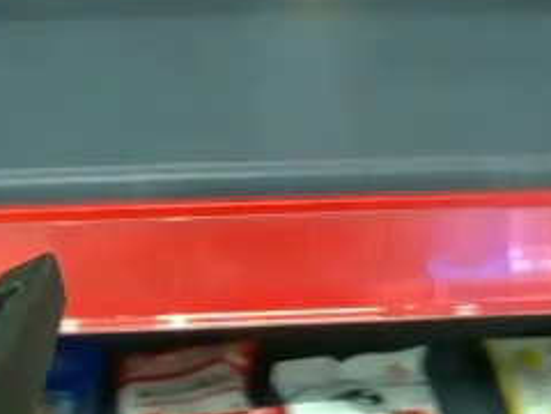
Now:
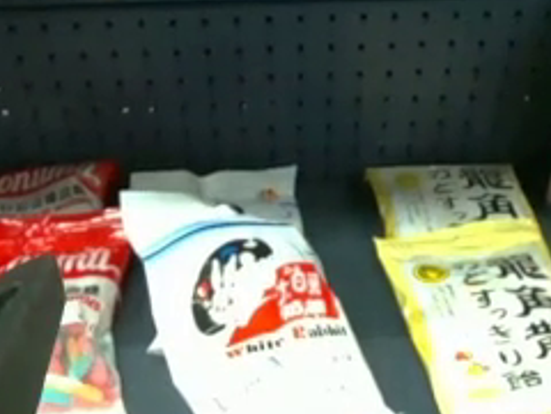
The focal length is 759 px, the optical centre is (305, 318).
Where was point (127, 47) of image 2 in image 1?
hidden
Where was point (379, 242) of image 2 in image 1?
out of view
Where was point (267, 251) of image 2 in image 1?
out of view
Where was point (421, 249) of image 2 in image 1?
out of view
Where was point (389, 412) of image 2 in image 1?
out of view
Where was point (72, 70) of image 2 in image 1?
hidden
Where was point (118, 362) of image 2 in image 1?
out of view
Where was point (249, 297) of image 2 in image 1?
out of view
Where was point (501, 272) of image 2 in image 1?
out of view
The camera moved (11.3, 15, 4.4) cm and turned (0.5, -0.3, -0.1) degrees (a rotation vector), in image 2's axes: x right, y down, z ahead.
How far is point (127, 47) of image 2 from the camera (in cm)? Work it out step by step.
Match in image 1: hidden, so can't triangulate
Depth: about 55.0 cm
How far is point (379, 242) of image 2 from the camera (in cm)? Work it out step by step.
Match in image 1: out of view, so can't triangulate
Depth: about 56.2 cm
